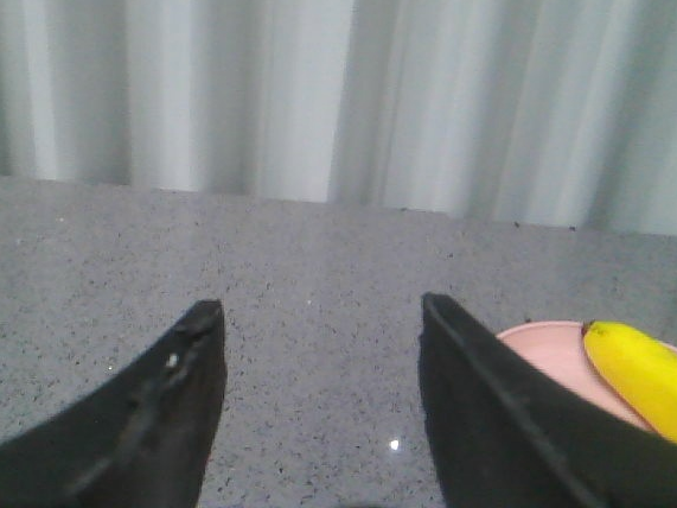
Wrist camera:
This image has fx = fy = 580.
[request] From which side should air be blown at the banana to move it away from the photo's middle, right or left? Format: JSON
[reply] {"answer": "left"}
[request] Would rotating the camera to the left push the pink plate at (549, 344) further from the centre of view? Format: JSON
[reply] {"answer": "yes"}
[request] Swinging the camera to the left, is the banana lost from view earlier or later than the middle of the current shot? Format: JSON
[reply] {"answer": "earlier"}
